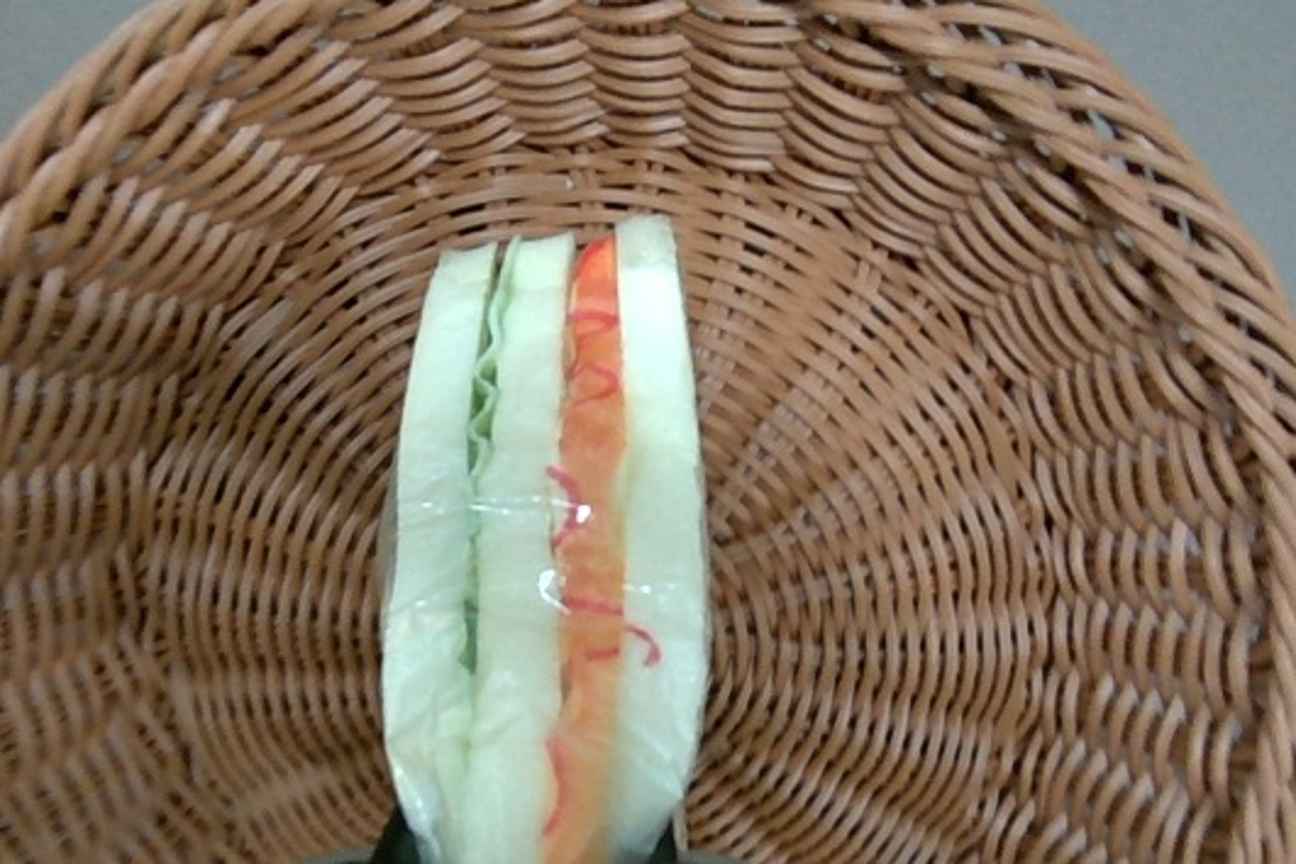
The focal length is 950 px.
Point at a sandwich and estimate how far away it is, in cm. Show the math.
Position in the image: (547, 640)
Opposite edges: (384, 649), (709, 649)
Size in the image = 709 − 384 = 325 px
Physical size ≈ 4.7 cm
Distance from the camera = focal length × physical size / size in the image = 950 × 4.7 / 325 = 13.7 cm
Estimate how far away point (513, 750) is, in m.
0.130
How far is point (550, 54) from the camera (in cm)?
17.8
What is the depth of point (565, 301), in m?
0.160
